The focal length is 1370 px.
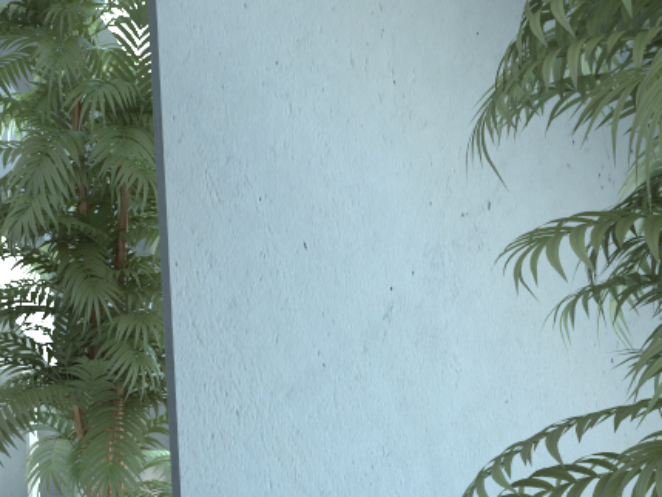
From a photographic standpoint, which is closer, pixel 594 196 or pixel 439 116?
pixel 439 116

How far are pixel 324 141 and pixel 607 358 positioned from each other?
2.74 feet

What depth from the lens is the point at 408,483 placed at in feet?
8.68

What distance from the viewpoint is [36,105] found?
2.27 metres

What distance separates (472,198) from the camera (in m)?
2.79

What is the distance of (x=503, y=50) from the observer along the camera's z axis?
2.87m

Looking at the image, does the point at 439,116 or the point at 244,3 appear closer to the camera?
the point at 244,3

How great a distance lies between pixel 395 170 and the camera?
2.68 m

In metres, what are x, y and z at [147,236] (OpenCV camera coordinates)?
(-0.32, -0.02, 2.38)

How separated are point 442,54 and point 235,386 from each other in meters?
0.81

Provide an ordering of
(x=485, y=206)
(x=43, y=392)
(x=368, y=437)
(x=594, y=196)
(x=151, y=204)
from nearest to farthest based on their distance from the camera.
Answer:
1. (x=43, y=392)
2. (x=151, y=204)
3. (x=368, y=437)
4. (x=485, y=206)
5. (x=594, y=196)

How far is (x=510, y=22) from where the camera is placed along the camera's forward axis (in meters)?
2.88

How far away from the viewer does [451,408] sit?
8.93 feet

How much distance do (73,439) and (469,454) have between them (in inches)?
33.7

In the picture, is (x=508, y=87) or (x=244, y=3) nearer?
(x=508, y=87)

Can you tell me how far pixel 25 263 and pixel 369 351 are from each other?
71cm

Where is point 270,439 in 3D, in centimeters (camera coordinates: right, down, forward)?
(-11, 35, 247)

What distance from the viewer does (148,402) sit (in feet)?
7.72

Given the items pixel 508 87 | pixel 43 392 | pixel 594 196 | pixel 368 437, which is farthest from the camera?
pixel 594 196

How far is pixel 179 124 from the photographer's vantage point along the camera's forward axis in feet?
7.91

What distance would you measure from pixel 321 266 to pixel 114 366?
1.51ft

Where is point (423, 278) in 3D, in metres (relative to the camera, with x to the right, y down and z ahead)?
(0.18, 0.06, 2.70)

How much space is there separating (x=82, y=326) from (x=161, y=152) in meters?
0.34
